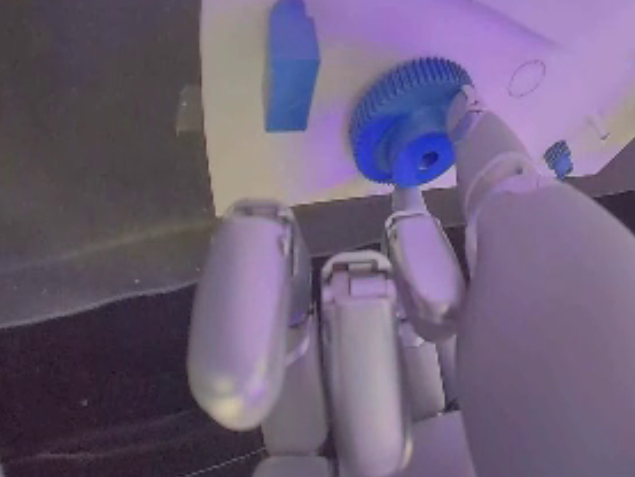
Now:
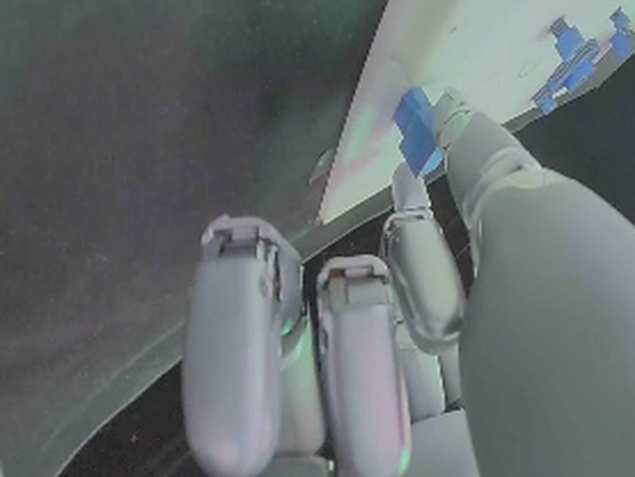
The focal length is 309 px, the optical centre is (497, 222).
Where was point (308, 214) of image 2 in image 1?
[207, 189]
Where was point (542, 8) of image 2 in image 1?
out of view
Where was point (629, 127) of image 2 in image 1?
out of view
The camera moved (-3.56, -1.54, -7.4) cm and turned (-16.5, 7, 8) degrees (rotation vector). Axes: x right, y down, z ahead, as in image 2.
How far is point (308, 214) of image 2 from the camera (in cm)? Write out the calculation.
Same point in image 1: (207, 189)
Lens distortion: too large to triangulate
Depth ≈ 15.3 cm
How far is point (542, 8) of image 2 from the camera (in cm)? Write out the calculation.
Same point in image 1: out of view, so can't triangulate
Depth ≈ 10.6 cm
